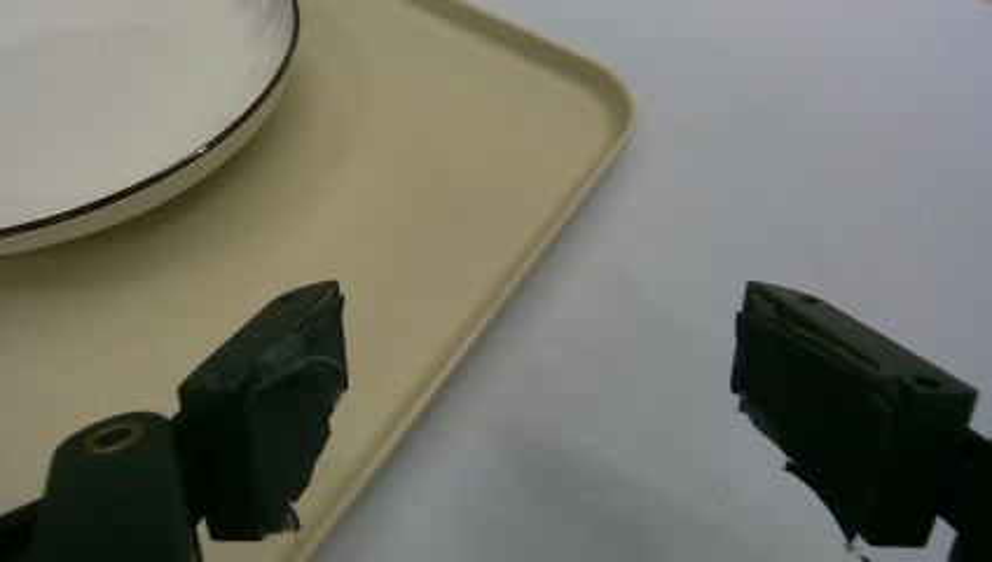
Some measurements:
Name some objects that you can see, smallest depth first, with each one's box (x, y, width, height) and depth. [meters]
- white plate: [0, 0, 299, 255], 0.201 m
- beige tray: [0, 0, 634, 560], 0.201 m

